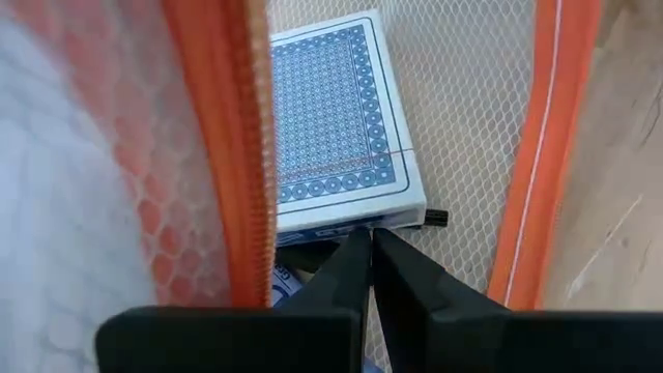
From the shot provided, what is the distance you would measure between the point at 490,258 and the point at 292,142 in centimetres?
8.3

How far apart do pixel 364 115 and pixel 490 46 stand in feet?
0.23

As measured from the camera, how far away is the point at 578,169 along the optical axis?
12.2 centimetres

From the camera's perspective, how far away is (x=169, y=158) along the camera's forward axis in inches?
2.28

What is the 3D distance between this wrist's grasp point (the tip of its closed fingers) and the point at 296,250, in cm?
2.9

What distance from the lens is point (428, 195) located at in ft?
0.43

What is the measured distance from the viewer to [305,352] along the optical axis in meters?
0.04

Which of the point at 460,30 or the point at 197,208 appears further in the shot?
the point at 460,30

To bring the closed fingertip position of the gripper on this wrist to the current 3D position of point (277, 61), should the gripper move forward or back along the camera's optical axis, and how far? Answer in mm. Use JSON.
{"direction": "forward", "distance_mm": 30}

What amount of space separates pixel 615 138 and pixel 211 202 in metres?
0.14

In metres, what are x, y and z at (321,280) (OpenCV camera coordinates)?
(-0.003, 0.019, 0.071)

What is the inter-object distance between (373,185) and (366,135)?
19mm

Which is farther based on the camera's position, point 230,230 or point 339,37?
point 339,37

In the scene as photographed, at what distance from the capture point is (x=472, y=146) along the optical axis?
13.3 cm

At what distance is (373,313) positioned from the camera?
0.12 meters

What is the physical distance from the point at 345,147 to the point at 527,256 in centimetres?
7.4

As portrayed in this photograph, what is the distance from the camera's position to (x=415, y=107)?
0.472ft

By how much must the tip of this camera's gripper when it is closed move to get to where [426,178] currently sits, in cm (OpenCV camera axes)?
(2.6, -2.4, 2.4)

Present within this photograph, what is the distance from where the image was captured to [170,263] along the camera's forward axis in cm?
6.1

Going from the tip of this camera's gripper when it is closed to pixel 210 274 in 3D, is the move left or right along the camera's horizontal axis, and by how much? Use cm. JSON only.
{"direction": "left", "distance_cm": 3.4}

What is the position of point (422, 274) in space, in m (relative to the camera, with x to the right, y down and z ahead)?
(0.019, 0.019, 0.074)

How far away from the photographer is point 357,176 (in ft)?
0.37

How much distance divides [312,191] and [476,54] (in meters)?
0.09

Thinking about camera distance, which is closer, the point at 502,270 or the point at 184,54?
the point at 184,54

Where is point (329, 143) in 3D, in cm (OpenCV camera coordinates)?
(-0.2, -1.7, 12.0)
